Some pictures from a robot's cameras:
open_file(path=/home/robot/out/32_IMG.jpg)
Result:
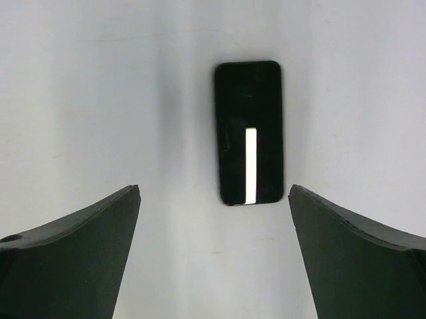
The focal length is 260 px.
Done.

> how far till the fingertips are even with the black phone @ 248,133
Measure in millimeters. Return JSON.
{"answer_mm": 115}
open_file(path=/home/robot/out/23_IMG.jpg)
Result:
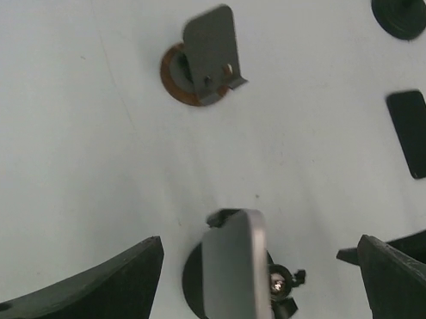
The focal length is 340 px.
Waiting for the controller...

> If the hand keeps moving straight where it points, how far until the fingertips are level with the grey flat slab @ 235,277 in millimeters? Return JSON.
{"answer_mm": 8}
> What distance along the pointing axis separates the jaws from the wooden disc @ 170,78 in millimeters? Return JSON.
{"answer_mm": 310}
